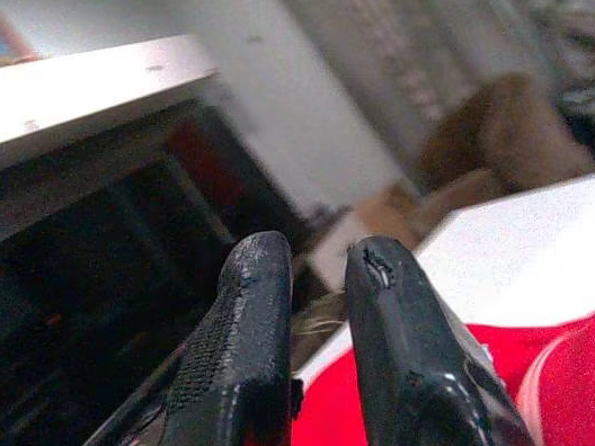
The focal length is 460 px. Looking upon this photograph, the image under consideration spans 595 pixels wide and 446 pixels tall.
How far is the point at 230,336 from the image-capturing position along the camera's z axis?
0.06 metres

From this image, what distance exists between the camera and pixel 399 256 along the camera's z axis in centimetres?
8.1

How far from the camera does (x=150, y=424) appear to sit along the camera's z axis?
122.0 centimetres

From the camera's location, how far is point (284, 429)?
0.06 metres

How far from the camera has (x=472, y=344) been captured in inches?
2.72

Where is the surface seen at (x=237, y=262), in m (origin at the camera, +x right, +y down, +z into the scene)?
(-0.011, 0.007, 0.081)

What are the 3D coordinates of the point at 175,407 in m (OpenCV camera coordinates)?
(-0.016, 0.024, 0.059)

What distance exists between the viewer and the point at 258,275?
7.6cm

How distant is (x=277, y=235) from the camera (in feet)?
0.33

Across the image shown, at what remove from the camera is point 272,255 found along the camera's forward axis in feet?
0.27

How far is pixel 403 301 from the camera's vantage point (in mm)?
70

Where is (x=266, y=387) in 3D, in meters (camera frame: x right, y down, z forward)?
(-0.004, 0.021, 0.058)
